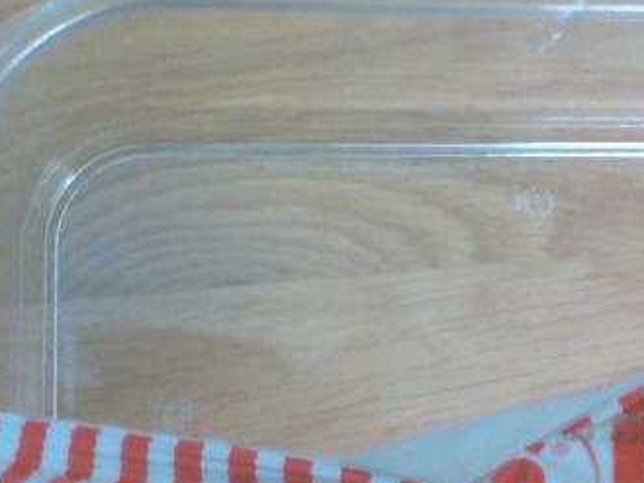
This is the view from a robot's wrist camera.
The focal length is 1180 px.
Input: Can you tell how far the point at 171,59 is from the camera? A rough figure will do. Say it as you would aloud.
Output: eleven inches
Input: Compute the depth of the point at 621,218 in camera coordinates. A rough figure will do. Say it as you would aloud.
Output: twelve inches
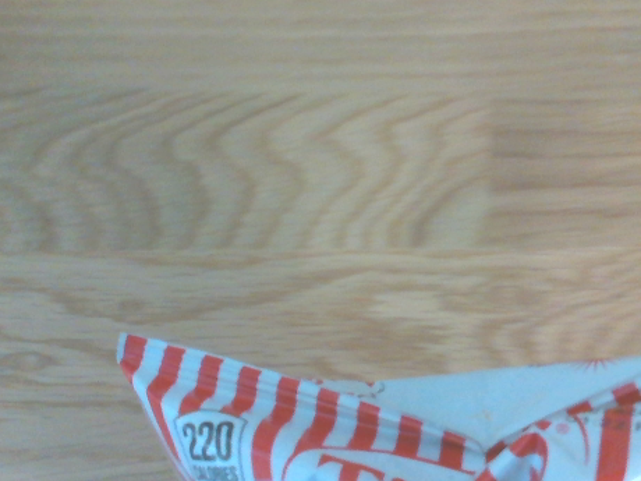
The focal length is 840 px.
Input: Can you tell how far the point at 325,276 is from the camera? A rough figure will do. Say it as you would aloud.
Output: eleven inches
Input: Compute the depth of the point at 4,84 in camera coordinates. A rough figure will do. Say it as you would aloud.
Output: ten inches
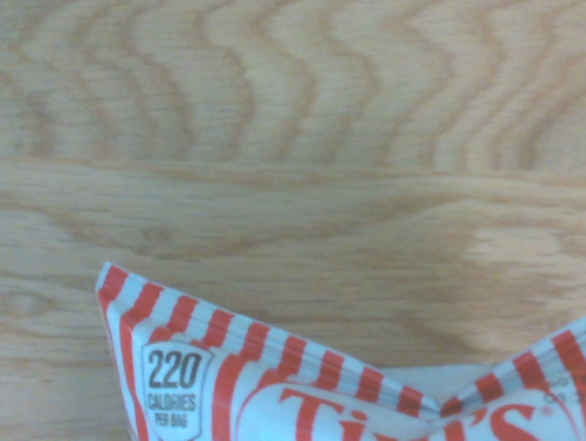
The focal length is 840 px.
Input: Can you tell how far the point at 488,92 is from the camera? A rough figure will do. Say it as you would aloud.
Output: eight inches
Input: Compute the depth of the point at 69,402 in camera coordinates. A rough figure will do. Say it as you would aloud.
Output: eight inches
